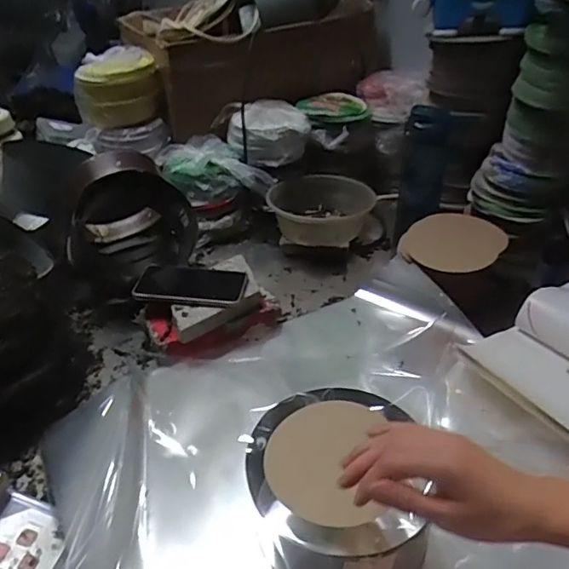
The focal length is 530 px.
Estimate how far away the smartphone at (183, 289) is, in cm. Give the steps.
Edge pixels: (137, 281), (245, 292)
Actual size across the view: about 16.5 cm
Apparent size = sqrt((245 - 137)^2 + (292 - 281)^2) = 109 px
Distance = focal length * actual size / apparent size = 530 * 16.5 / 109 = 80.2 cm
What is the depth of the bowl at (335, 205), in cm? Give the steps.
Edge pixels: (265, 197), (377, 201)
Actual size across the view: about 21.4 cm
Apparent size = sqrt((377 - 265)^2 + (201 - 197)^2) = 112 px
Distance = focal length * actual size / apparent size = 530 * 21.4 / 112 = 101.3 cm
